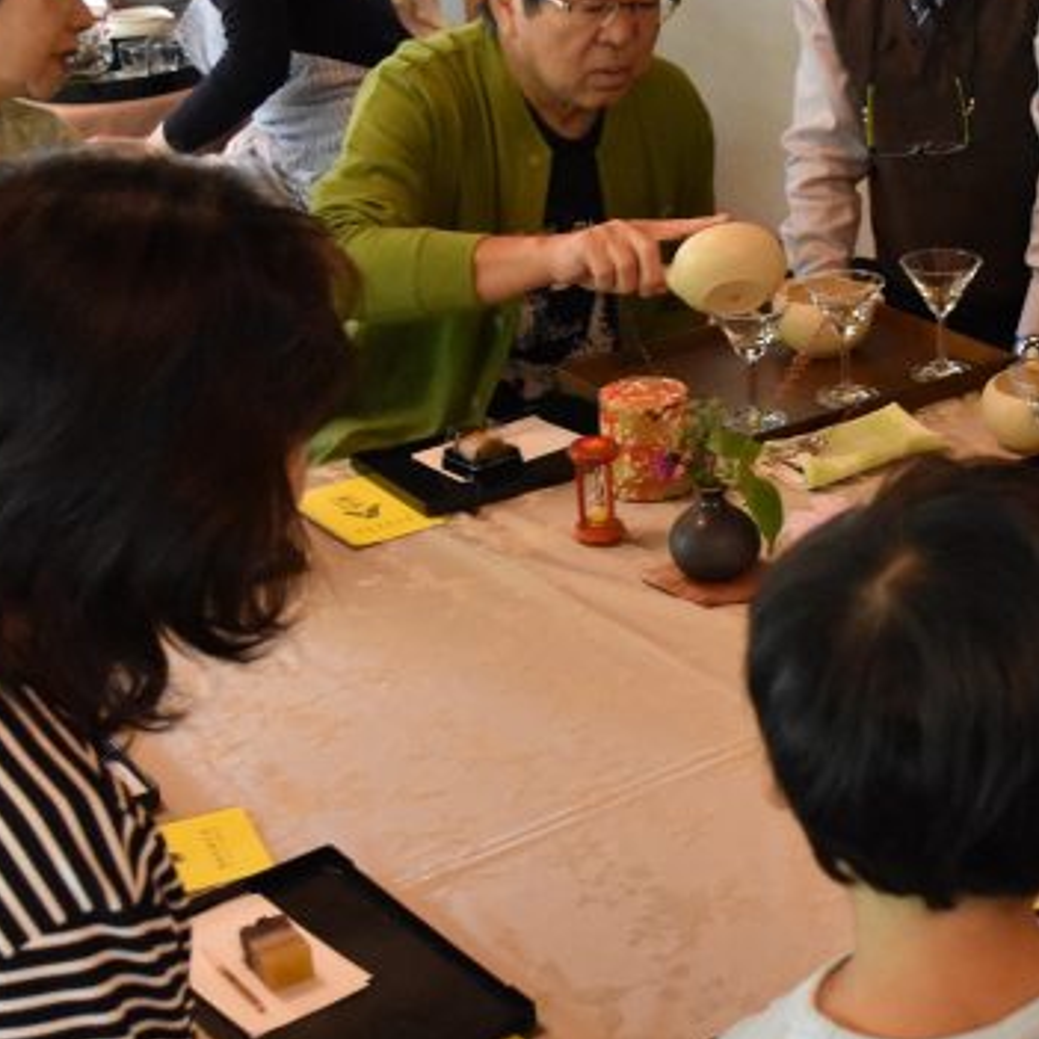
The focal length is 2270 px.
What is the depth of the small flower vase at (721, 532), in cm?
200.8
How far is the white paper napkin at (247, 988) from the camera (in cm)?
145.2
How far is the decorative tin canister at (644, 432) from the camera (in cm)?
218.3
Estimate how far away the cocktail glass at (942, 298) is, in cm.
242.0
